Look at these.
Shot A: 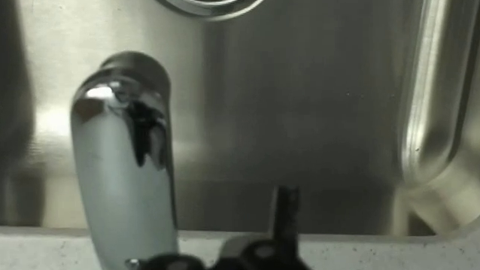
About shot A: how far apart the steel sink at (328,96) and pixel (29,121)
Somewhere around 24.3 cm.
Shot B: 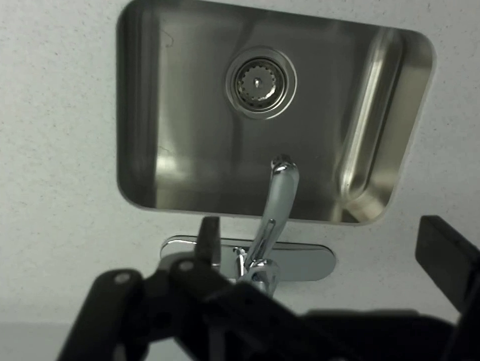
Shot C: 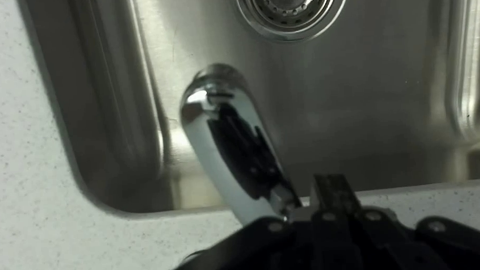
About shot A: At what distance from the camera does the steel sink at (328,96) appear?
It's roughly 46.0 cm from the lens.
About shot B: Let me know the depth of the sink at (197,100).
It's roughly 60.3 cm from the lens.
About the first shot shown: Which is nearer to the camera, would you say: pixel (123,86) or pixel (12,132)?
The closer one is pixel (123,86).
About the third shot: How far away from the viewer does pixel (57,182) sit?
Close to 30.0 cm.
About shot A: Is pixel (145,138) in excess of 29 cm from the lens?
no
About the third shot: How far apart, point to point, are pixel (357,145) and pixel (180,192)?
Looks like 20.5 cm.
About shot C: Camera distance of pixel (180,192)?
I'd estimate 36.9 cm.
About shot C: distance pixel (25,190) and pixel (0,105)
Around 6.8 cm.
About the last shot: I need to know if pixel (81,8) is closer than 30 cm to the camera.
no
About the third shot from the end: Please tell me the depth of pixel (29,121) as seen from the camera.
46.5 cm.
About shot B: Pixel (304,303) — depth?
58.2 cm.
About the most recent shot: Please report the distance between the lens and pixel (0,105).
Depth: 28.0 cm.
